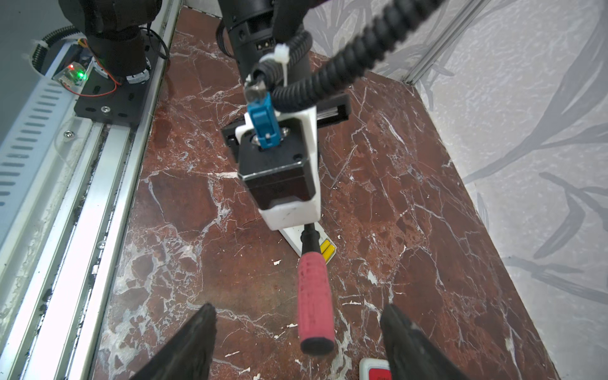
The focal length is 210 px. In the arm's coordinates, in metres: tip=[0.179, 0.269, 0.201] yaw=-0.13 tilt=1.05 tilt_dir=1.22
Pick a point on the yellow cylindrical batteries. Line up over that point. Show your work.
Yellow cylindrical batteries: pixel (327, 248)
Where the gripper would land: (235, 325)
Error right in the picture ≈ 0.120 m
Error up in the picture ≈ 0.092 m
Picture right, in the arm's axes = (cos(yaw), sin(yaw)) = (cos(-0.13), sin(-0.13)) = (0.992, -0.130)
Picture up, in the arm's axes = (-sin(yaw), cos(yaw)) = (0.130, 0.992)
Move = error right × picture right + error up × picture up = 0.120 × (0.992, -0.130) + 0.092 × (0.130, 0.992) = (0.131, 0.076) m
Target = tip + move = (0.179, 0.269) + (0.131, 0.076) = (0.310, 0.345) m
Distance to move = √(0.131² + 0.076²) = 0.151 m
Lined up before the move (within 0.02 m)? 0.151 ≥ 0.02, so no
